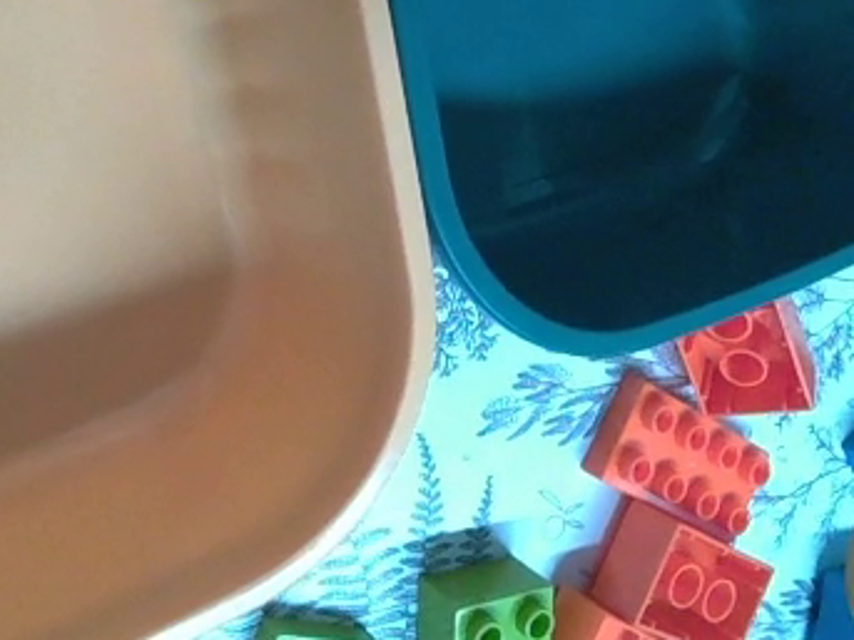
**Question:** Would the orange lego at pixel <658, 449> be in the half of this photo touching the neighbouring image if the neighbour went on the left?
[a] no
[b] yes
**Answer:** a

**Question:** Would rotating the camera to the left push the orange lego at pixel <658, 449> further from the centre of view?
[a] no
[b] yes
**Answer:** b

